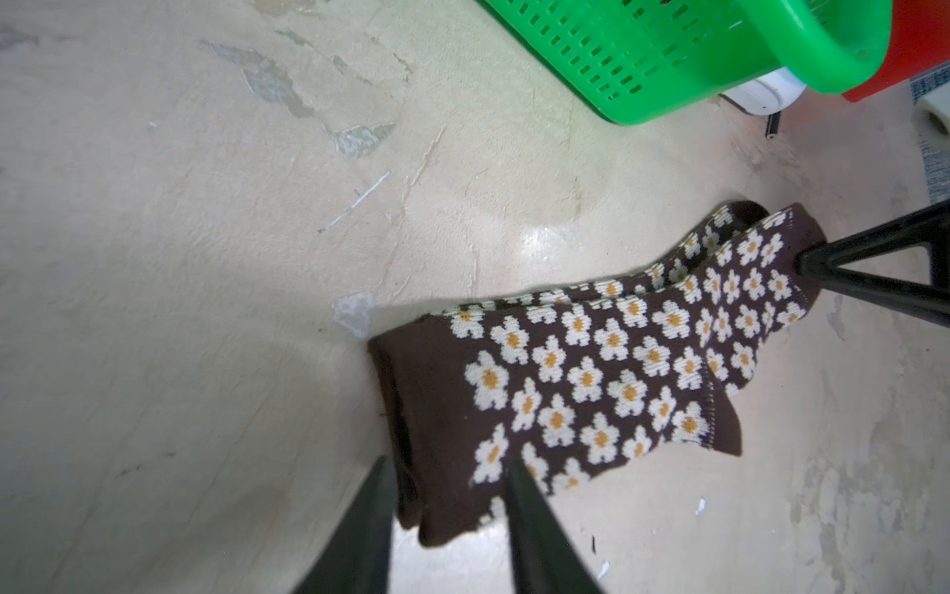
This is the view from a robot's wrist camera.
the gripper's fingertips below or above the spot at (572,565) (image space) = above
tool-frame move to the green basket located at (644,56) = right: 88mm, up: 109mm and forward: 125mm
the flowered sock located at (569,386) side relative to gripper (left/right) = right
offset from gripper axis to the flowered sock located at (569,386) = right: 52mm and down: 23mm
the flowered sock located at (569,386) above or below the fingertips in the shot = above
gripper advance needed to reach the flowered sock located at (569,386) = 60mm
